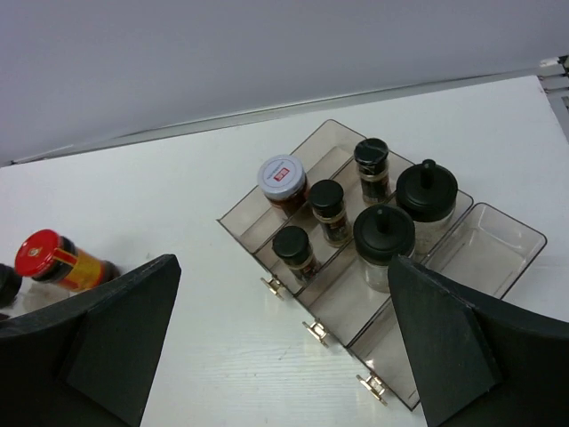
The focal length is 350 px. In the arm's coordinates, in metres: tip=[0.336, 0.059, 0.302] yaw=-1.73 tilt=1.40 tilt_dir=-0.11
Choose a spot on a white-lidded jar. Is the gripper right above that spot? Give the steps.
White-lidded jar: pixel (281, 177)
Spot straight below the gripper: (354, 357)
Offset right in the picture: about -0.062 m
Offset up in the picture: about 0.204 m
Picture right, in the arm's axes = (cos(yaw), sin(yaw)) = (cos(-1.73), sin(-1.73)) = (-0.159, -0.987)
Picture up, in the arm's axes = (-sin(yaw), cos(yaw)) = (0.987, -0.159)
Move = offset right * picture right + offset up * picture up = -0.062 * (-0.159, -0.987) + 0.204 * (0.987, -0.159) = (0.211, 0.029) m
New position = tip + move = (0.336, 0.059) + (0.211, 0.029) = (0.547, 0.088) m
Length of the move = sqrt(0.211^2 + 0.029^2) = 0.213 m
Lined up (within 0.02 m)? 0.213 >= 0.02, so no
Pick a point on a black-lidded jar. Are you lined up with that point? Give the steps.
Black-lidded jar: pixel (326, 193)
Spot straight below the gripper: (354, 357)
Offset right in the picture: about -0.006 m
Offset up in the picture: about 0.164 m
Picture right, in the arm's axes = (cos(yaw), sin(yaw)) = (cos(-1.73), sin(-1.73)) = (-0.159, -0.987)
Picture up, in the arm's axes = (-sin(yaw), cos(yaw)) = (0.987, -0.159)
Move = offset right * picture right + offset up * picture up = -0.006 * (-0.159, -0.987) + 0.164 * (0.987, -0.159) = (0.163, -0.020) m
New position = tip + move = (0.336, 0.059) + (0.163, -0.020) = (0.499, 0.039) m
Length of the move = sqrt(0.163^2 + (-0.020)^2) = 0.164 m
Lined up (within 0.02 m)? 0.164 >= 0.02, so no
